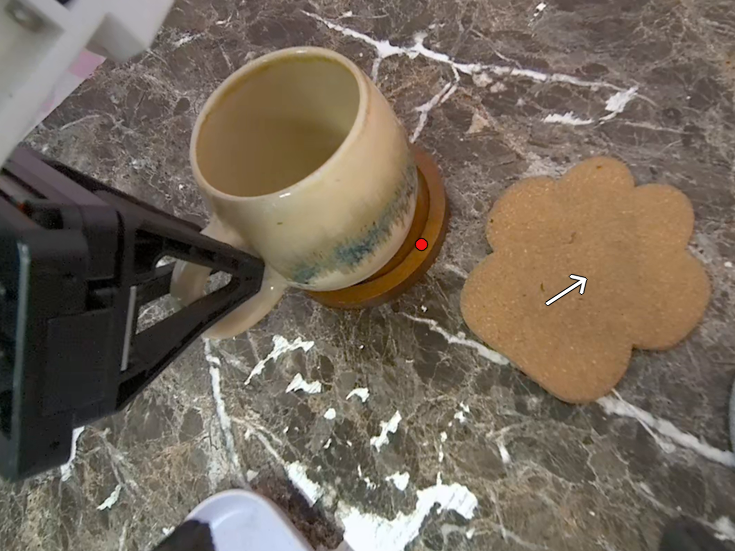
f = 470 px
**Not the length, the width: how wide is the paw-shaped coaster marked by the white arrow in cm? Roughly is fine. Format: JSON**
{"answer_cm": 12}

